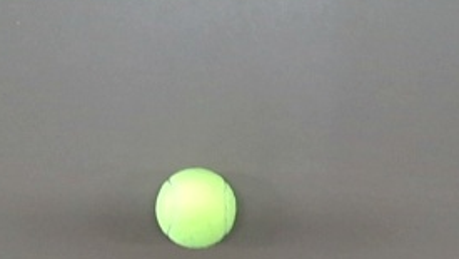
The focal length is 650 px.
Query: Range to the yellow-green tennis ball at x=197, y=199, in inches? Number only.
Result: 20
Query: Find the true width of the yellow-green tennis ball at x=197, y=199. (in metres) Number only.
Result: 0.07
